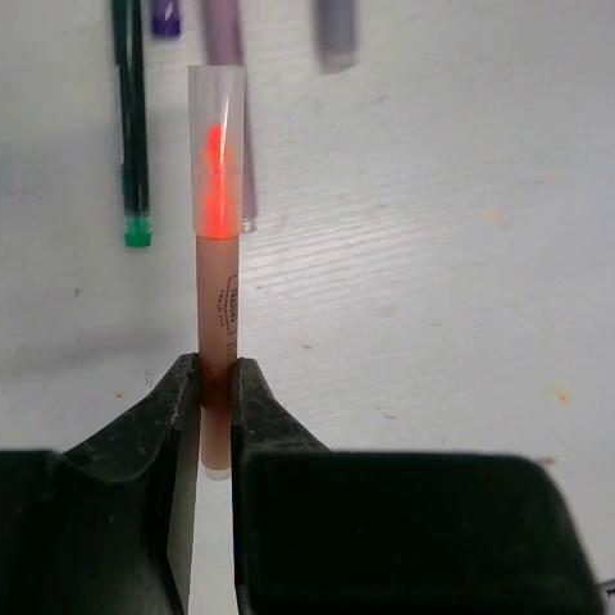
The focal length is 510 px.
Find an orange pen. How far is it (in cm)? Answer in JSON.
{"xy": [217, 86], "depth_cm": 11.3}
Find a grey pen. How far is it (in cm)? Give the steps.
Position in the image: (331, 48)
Edges: (318, 35), (356, 35)
Apparent size = 356 − 318 = 38 px
Real size ≈ 1.3 cm
Depth = focal length × real size ÷ apparent size = 510 × 1.3 ÷ 38 = 17.4 cm
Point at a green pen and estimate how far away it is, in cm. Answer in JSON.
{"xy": [137, 204], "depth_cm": 17.4}
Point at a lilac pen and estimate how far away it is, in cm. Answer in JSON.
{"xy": [228, 22], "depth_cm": 16.4}
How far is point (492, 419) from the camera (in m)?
0.24
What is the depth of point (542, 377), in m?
0.24
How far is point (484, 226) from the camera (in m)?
0.20
